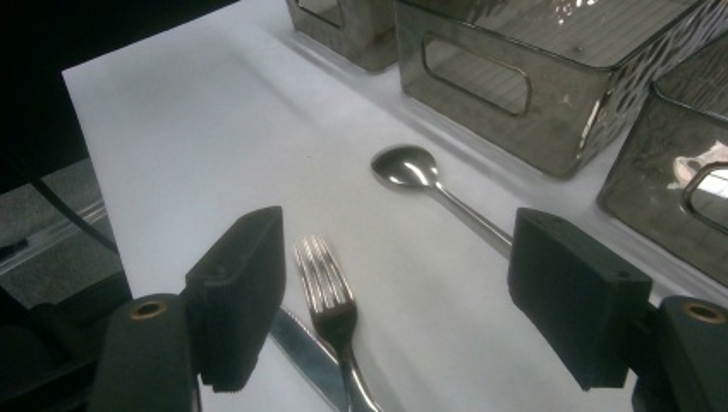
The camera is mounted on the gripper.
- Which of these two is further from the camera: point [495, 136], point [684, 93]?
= point [495, 136]
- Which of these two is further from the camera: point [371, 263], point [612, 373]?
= point [371, 263]
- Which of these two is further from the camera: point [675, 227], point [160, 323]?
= point [675, 227]
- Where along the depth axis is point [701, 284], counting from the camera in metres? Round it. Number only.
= 0.18
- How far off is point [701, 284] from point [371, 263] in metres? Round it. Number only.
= 0.16
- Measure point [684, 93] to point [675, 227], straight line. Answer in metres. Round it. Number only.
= 0.07
